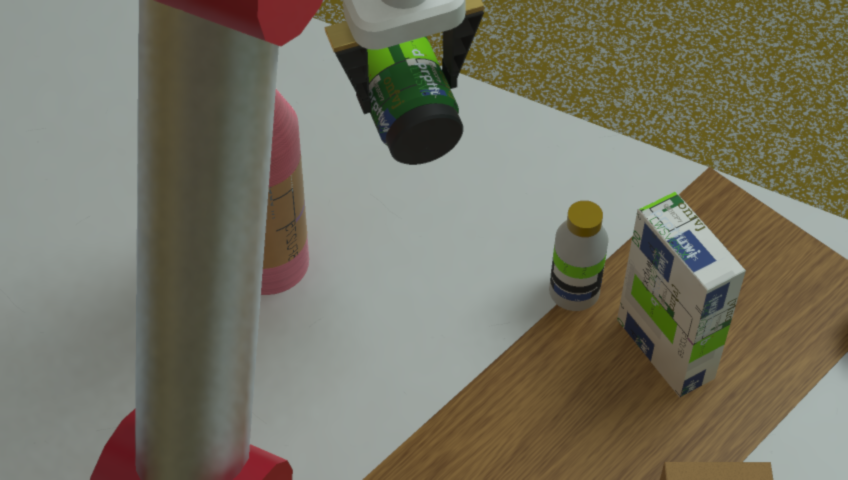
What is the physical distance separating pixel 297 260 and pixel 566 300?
241 millimetres

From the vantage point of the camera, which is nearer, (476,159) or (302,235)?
(302,235)

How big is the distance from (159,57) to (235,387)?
10.23 inches

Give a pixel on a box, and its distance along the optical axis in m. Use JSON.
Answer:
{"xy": [679, 293], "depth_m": 1.300}

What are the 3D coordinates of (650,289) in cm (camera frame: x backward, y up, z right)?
(-134.4, -4.1, 18.9)

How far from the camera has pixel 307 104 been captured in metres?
1.584

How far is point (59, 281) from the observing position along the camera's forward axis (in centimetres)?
145.2

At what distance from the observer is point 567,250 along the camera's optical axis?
4.514 feet

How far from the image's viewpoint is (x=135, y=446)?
112.1 centimetres

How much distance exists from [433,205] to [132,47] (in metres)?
0.364

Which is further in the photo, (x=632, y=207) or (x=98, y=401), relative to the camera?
(x=632, y=207)

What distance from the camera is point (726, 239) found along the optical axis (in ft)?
4.877

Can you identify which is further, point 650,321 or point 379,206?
point 379,206

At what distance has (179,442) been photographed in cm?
107.0

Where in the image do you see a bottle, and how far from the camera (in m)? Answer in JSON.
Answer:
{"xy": [579, 257], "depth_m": 1.374}

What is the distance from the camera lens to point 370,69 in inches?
50.53

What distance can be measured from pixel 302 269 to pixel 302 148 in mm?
153

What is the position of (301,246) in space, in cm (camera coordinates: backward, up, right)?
(-142.2, -0.6, -10.8)

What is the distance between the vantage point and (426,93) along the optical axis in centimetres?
125.8
